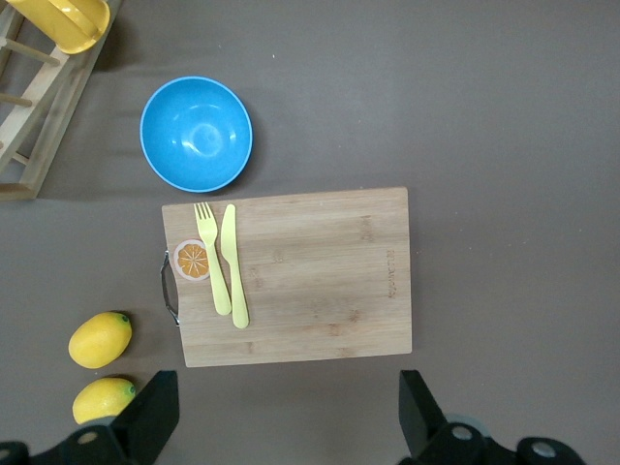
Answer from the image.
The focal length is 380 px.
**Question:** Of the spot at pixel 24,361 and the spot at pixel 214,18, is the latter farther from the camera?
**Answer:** Nope

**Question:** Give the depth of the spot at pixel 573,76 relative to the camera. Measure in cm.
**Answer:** 48.1 centimetres

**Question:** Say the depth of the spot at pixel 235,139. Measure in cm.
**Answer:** 47.8 centimetres

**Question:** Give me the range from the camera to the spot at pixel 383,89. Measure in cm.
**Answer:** 48.5 centimetres

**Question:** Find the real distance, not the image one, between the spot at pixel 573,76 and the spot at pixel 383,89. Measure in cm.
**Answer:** 24.6 centimetres

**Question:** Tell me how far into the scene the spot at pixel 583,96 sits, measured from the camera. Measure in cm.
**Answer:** 48.5 centimetres

